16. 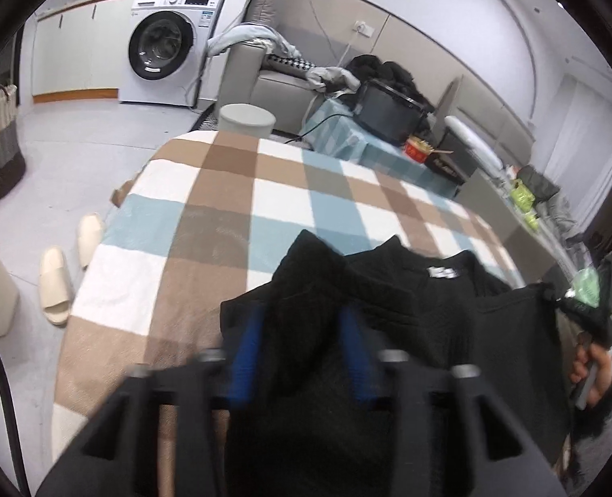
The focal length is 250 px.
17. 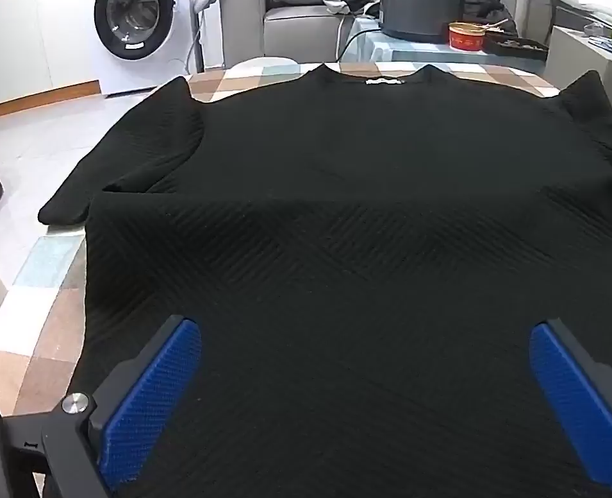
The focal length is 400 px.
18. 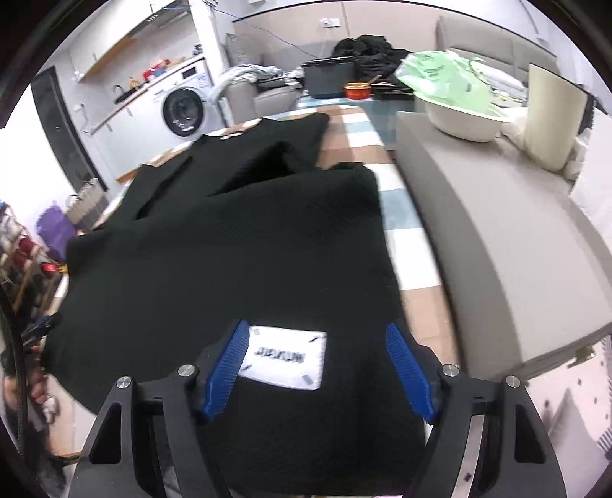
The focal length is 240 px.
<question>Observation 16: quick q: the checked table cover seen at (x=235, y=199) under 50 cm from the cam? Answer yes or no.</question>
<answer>yes</answer>
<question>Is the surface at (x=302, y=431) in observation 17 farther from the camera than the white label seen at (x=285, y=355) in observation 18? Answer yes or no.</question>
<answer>yes</answer>
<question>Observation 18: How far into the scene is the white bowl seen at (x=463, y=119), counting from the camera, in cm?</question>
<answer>18.0 cm</answer>
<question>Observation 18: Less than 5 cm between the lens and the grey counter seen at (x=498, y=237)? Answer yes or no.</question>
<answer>no</answer>
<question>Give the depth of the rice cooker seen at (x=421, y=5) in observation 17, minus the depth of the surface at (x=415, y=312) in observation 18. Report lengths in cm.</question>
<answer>94.0 cm</answer>
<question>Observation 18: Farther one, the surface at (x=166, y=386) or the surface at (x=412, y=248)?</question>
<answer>the surface at (x=412, y=248)</answer>
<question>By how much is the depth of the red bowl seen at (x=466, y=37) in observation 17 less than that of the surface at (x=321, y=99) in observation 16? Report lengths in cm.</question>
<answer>18.1 cm</answer>
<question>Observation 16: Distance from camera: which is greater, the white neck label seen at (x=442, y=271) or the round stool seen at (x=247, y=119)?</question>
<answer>the round stool</answer>
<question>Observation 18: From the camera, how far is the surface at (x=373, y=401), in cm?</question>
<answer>12.2 cm</answer>
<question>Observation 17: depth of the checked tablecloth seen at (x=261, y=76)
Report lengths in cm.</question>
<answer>66.4 cm</answer>
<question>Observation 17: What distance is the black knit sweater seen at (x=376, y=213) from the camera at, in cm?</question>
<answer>30.9 cm</answer>
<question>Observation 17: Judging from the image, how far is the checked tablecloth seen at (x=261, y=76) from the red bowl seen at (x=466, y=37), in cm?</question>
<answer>82.9 cm</answer>
